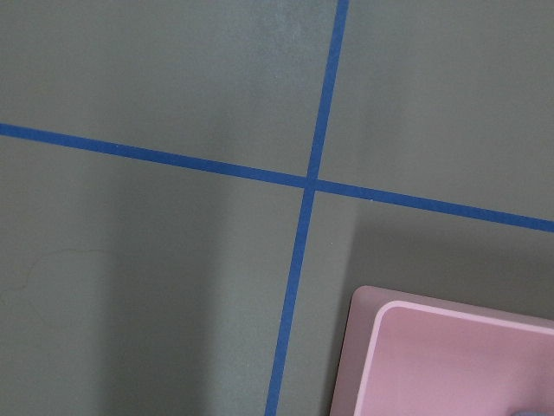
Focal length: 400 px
Along the camera's viewing axis, point 136,154 is 35.0 centimetres out.
The vector from point 136,154 to point 53,261 has a length of 11.7 centimetres.
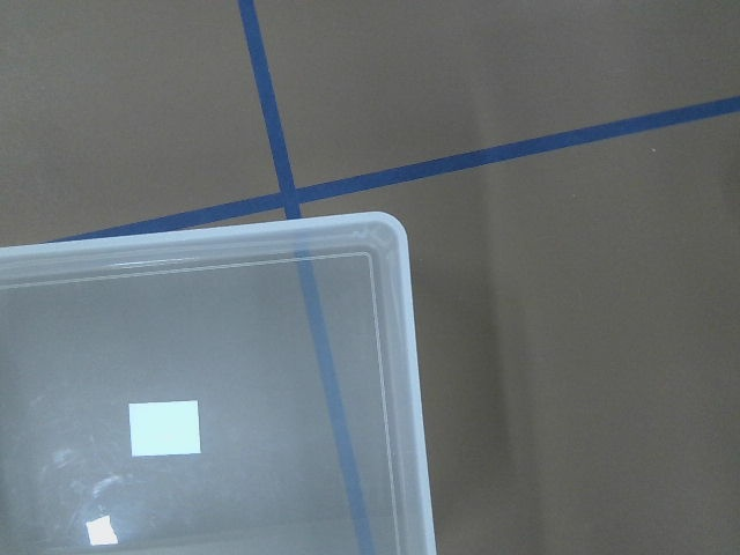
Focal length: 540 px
Along the camera's viewing axis, point 90,367 is 35.1 centimetres out.
The vector from point 579,526 to point 495,339 has a length of 13.9 centimetres.
